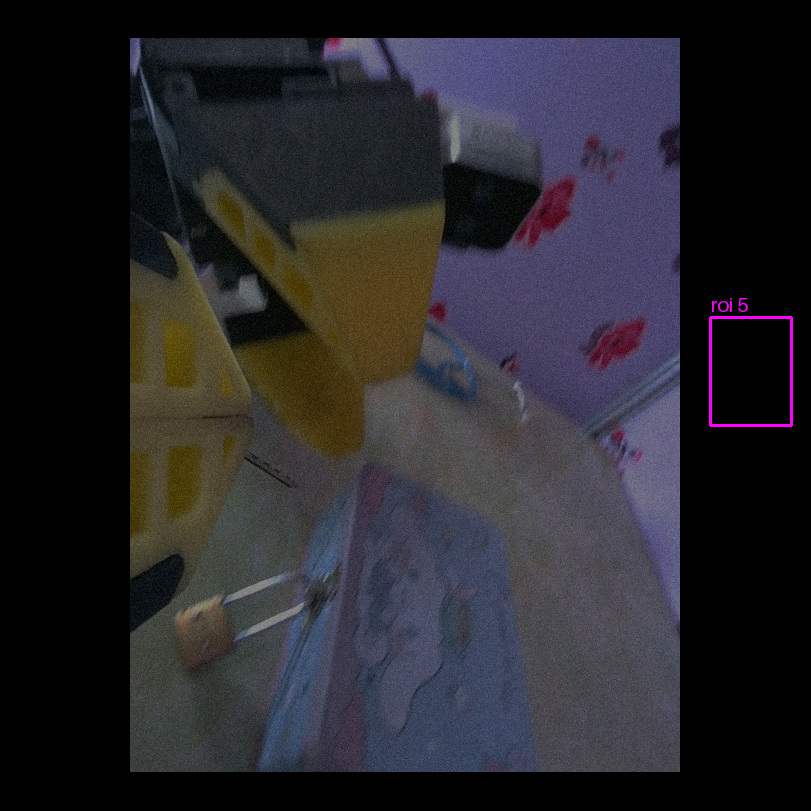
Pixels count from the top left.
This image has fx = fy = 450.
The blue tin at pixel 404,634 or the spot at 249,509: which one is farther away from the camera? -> The spot at 249,509
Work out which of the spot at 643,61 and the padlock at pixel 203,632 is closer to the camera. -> The padlock at pixel 203,632
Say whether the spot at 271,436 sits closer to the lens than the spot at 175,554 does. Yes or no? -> No
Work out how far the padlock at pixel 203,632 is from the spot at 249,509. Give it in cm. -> 9.4 centimetres
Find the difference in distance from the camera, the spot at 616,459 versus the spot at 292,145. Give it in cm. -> 74.6 centimetres
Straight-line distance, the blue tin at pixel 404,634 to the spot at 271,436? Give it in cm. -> 19.7 centimetres
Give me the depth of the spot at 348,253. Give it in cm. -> 9.1 centimetres
